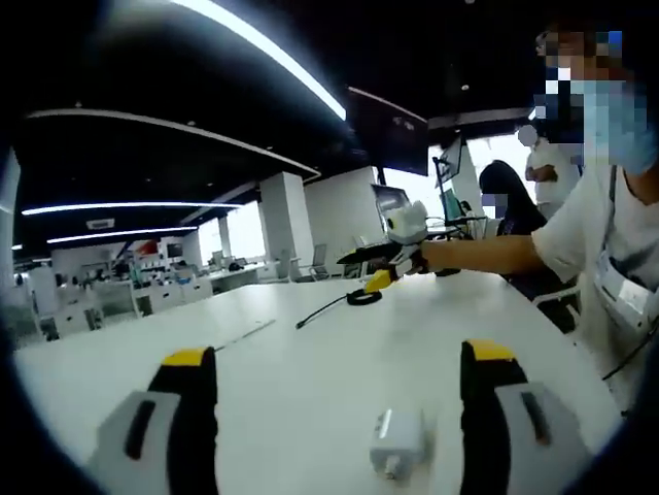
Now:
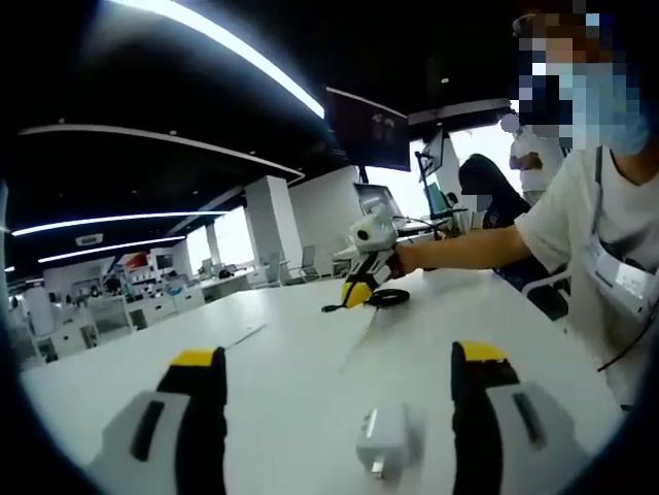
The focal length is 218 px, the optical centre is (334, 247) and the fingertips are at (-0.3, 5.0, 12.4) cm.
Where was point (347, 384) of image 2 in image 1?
[359, 384]
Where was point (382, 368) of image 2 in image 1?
[395, 370]
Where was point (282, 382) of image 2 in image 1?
[290, 378]
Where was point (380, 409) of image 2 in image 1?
[395, 410]
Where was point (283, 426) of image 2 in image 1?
[289, 424]
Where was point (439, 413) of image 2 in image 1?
[449, 414]
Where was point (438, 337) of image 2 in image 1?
[451, 341]
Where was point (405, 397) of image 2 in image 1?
[418, 399]
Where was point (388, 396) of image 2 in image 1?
[400, 397]
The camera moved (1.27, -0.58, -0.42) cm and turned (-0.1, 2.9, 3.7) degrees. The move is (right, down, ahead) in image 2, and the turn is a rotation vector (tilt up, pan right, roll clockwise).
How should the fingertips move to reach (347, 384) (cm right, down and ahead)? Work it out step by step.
Same point in image 1: (359, 384)
Lens distortion: too large to triangulate
Depth by eye ≈ 22.6 cm
Right of the camera ≈ 1.6 cm
Down from the camera ≈ 16.6 cm
From the fingertips = (right, down, depth) - fingertips = (1.6, 16.6, 22.6) - (-0.3, 5.0, 12.4) = (1.9, 11.6, 10.2) cm
Between the fingers? no
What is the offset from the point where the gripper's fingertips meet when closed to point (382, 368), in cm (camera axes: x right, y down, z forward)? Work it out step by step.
Same point in image 1: (395, 370)
Lens distortion: too large to triangulate
Depth by eye ≈ 24.1 cm
Right of the camera ≈ 6.1 cm
Down from the camera ≈ 15.4 cm
From the fingertips = (right, down, depth) - fingertips = (6.1, 15.4, 24.1) - (-0.3, 5.0, 12.4) = (6.4, 10.4, 11.7) cm
Between the fingers? no
